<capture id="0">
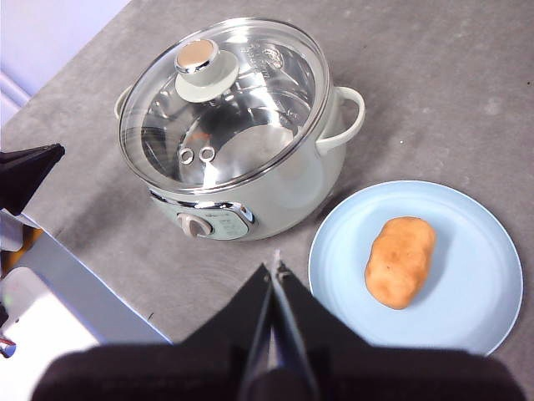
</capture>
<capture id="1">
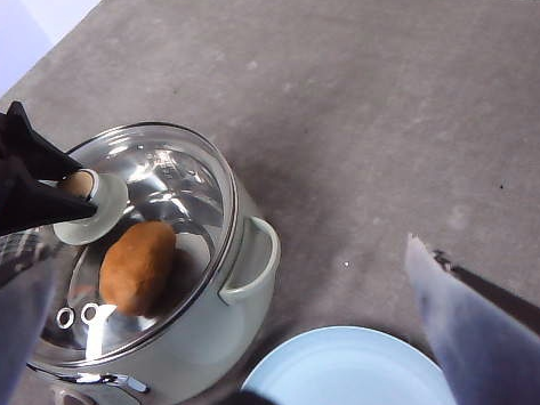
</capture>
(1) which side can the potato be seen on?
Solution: Left
